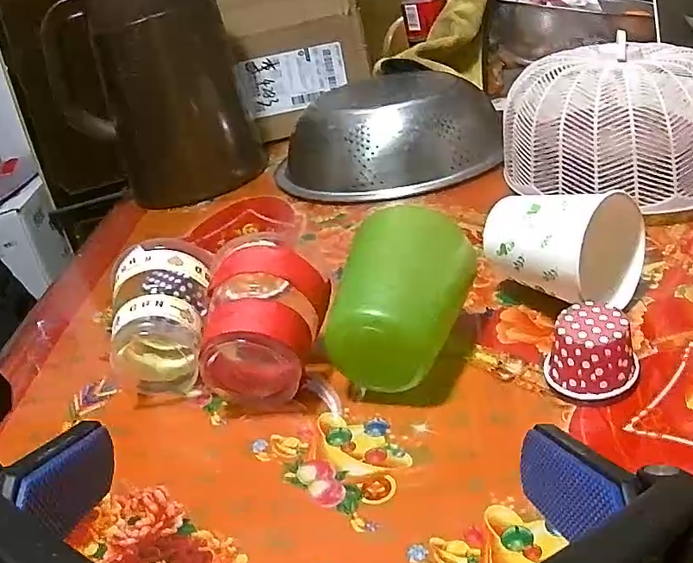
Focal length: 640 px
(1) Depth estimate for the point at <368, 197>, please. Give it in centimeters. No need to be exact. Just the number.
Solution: 57
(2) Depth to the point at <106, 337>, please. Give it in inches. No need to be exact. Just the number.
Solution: 18
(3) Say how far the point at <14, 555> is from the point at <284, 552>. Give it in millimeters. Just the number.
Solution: 216
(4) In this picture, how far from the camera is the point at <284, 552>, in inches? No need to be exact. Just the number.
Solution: 10
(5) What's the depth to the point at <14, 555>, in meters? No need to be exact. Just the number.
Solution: 0.06
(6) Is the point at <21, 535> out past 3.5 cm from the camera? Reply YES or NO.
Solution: YES.
